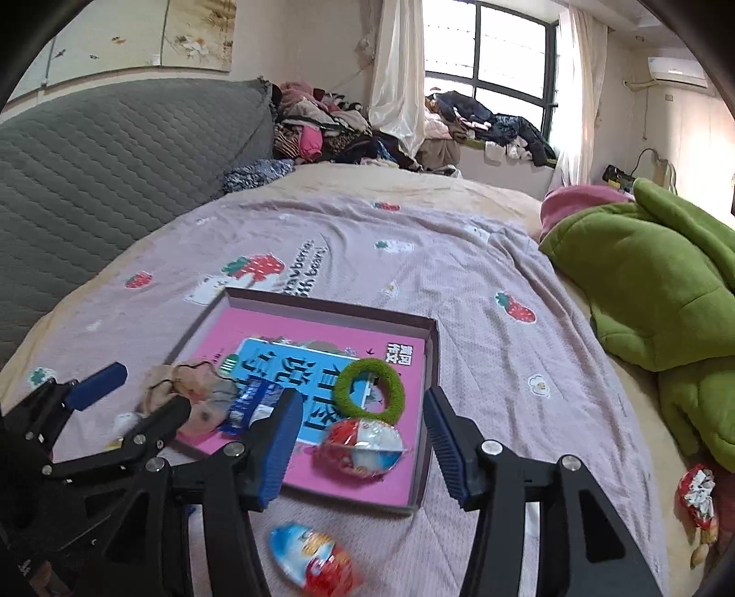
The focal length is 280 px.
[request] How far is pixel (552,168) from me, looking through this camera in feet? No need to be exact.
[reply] 6 feet.
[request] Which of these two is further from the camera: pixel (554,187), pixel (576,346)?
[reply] Pixel (554,187).
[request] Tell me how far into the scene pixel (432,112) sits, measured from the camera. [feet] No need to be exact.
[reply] 7 feet.
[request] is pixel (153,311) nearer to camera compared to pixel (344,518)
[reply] Nope.
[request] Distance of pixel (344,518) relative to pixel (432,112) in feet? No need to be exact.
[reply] 9 feet.
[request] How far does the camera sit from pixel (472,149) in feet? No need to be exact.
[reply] 7 feet.
